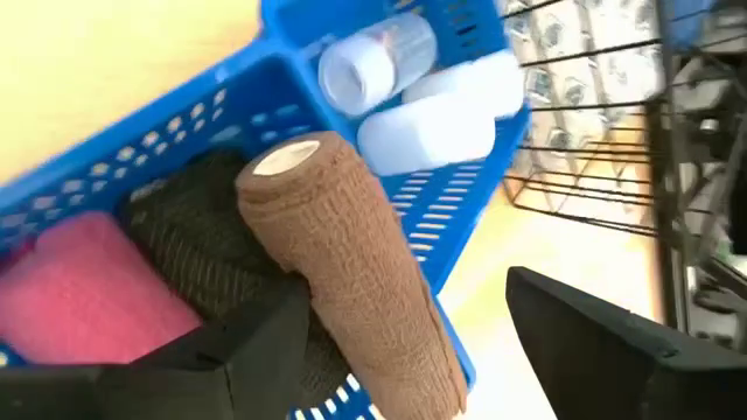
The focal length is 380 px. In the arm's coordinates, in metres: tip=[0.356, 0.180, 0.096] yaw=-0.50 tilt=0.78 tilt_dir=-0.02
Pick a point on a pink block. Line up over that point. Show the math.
Pink block: at (81, 296)
Where the gripper would land: (409, 279)
Gap right in the image ≈ -0.072 m
Gap up in the image ≈ -0.010 m
Image right, in the arm's axes = (cos(yaw), sin(yaw)) = (cos(-0.50), sin(-0.50)) = (0.878, -0.479)
Image up, in the arm's axes = (-sin(yaw), cos(yaw)) = (0.479, 0.878)
Move = gap right · image right + gap up · image up = -0.072 · (0.878, -0.479) + (-0.010) · (0.479, 0.878) = (-0.068, 0.026) m
New position = tip + move = (0.356, 0.180) + (-0.068, 0.026) = (0.288, 0.206) m
Length of the move = √((-0.068)² + 0.026²) = 0.073 m
Lined up before moving (within 0.02 m)? 0.073 ≥ 0.02, so no
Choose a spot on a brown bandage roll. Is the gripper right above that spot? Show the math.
Brown bandage roll: at (349, 280)
Where the gripper would land: (409, 279)
Gap right in the image ≈ -0.018 m
Gap up in the image ≈ 0.002 m
Image right, in the arm's axes = (cos(yaw), sin(yaw)) = (cos(-0.50), sin(-0.50)) = (0.878, -0.479)
Image up, in the arm's axes = (-sin(yaw), cos(yaw)) = (0.479, 0.878)
Move = gap right · image right + gap up · image up = -0.018 · (0.878, -0.479) + 0.002 · (0.479, 0.878) = (-0.015, 0.010) m
New position = tip + move = (0.356, 0.180) + (-0.015, 0.010) = (0.341, 0.190) m
Length of the move = √((-0.015)² + 0.010²) = 0.018 m
Lined up (within 0.02 m)? 0.018 < 0.02, so yes
